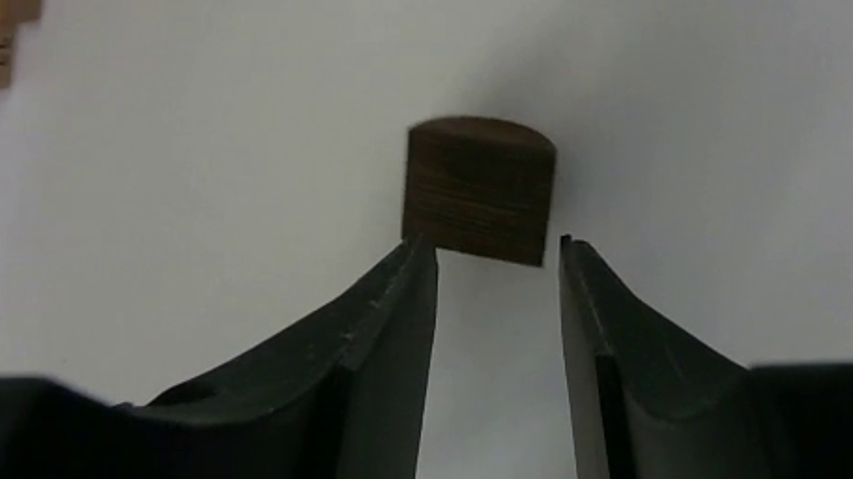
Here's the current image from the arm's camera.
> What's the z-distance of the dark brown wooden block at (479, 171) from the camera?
around 6.6 in
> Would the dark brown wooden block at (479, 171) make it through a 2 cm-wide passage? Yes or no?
no
